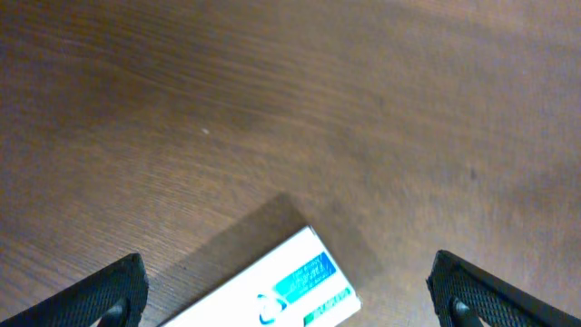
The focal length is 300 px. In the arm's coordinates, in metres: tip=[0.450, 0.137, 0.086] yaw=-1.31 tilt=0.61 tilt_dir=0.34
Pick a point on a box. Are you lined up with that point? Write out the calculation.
Box: at (291, 291)
Going straight down, the gripper lands at: (296, 243)
Offset right in the picture ≈ -0.003 m
Offset up in the picture ≈ -0.026 m
Picture right, in the arm's axes = (cos(yaw), sin(yaw)) = (cos(-1.31), sin(-1.31)) = (0.258, -0.966)
Picture up, in the arm's axes = (-sin(yaw), cos(yaw)) = (0.966, 0.258)
Move = offset right × picture right + offset up × picture up = -0.003 × (0.258, -0.966) + (-0.026) × (0.966, 0.258) = (-0.026, -0.004) m
Goal = tip + move = (0.450, 0.137) + (-0.026, -0.004) = (0.424, 0.133) m
Length of the move = √((-0.026)² + (-0.004)²) = 0.026 m
Lined up (within 0.02 m)? 0.026 ≥ 0.02, so no
